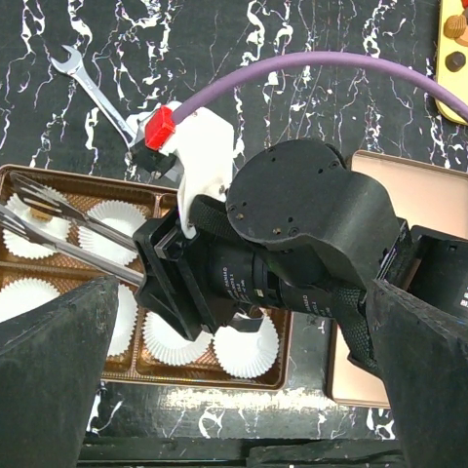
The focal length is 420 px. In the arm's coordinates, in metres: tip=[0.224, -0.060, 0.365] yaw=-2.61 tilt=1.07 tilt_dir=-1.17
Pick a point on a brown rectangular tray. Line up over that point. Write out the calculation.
Brown rectangular tray: pixel (0, 267)
Where the gripper would land: (193, 300)
Gap right in the picture: about -0.176 m
Gap up in the picture: about 0.035 m
Picture right, in the arm's axes = (cos(yaw), sin(yaw)) = (cos(-2.61), sin(-2.61)) = (-0.862, -0.507)
Picture up, in the arm's axes = (-sin(yaw), cos(yaw)) = (0.507, -0.862)
Move = gap right * picture right + gap up * picture up = -0.176 * (-0.862, -0.507) + 0.035 * (0.507, -0.862) = (0.169, 0.059) m
Target = tip + move = (0.224, -0.060) + (0.169, 0.059) = (0.393, -0.001) m
Length of the move = sqrt(0.169^2 + 0.059^2) = 0.179 m
Lined up before moving (within 0.02 m)? 0.179 >= 0.02, so no
